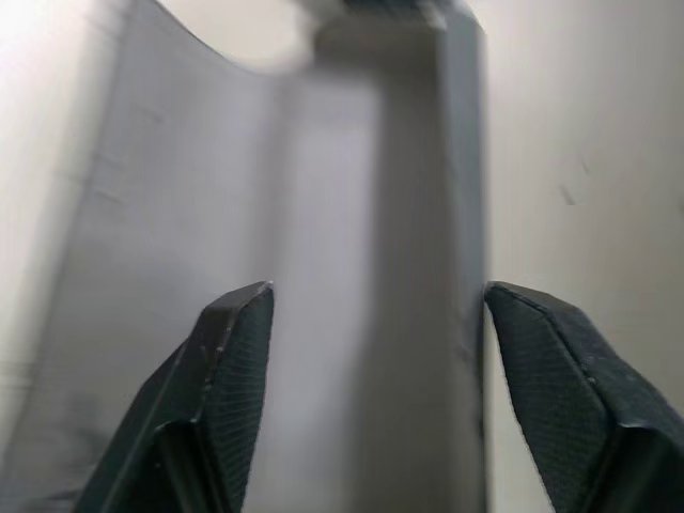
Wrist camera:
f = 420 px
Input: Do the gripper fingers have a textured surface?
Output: Yes, they look textured
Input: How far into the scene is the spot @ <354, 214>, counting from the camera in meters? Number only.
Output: 0.13
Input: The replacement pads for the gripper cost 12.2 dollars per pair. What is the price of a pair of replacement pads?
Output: A pair of replacement pads costs 12.2 dollars.
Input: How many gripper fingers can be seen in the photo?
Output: Two
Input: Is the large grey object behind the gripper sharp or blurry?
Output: Blurry
